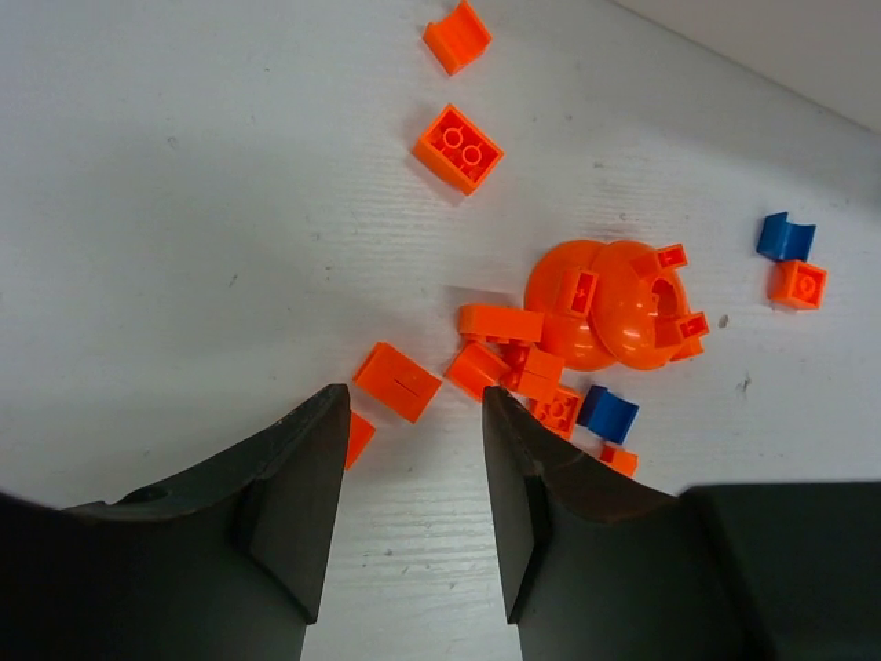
If you kept only the pixel columns with index below width / 2, would the blue brick located at [785, 241] still be visible?
Answer: no
Which horizontal direction in the image must a gripper holding the blue brick located at [785, 241] go to deliver it to the small orange lego located at [390, 378], right or left?
Answer: left
After turning the picture upside down, would the blue brick located at [785, 241] end up nearer the bottom edge than the small orange lego located at [390, 378]?
Answer: yes
